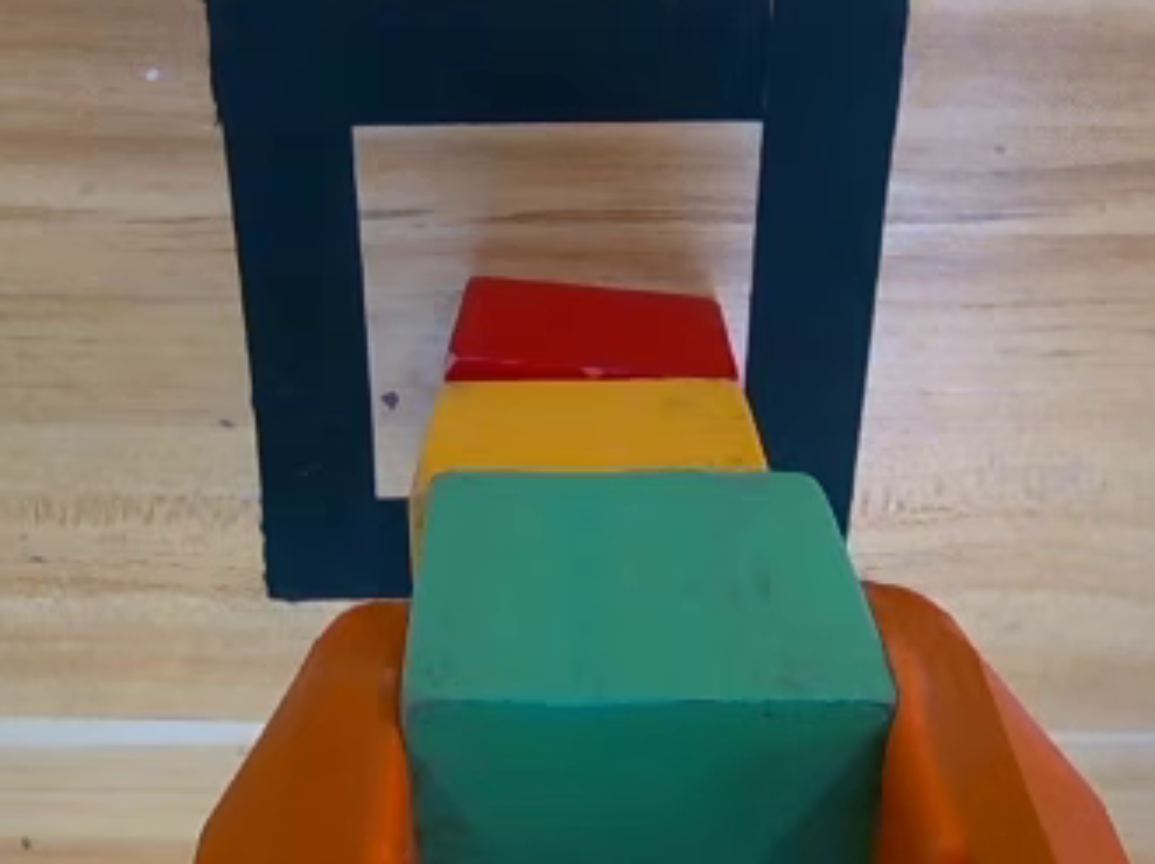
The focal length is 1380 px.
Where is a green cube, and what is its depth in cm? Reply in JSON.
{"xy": [652, 694], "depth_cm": 11.5}
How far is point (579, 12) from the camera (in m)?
0.201
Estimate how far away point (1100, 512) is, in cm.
23.6
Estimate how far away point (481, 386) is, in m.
0.174
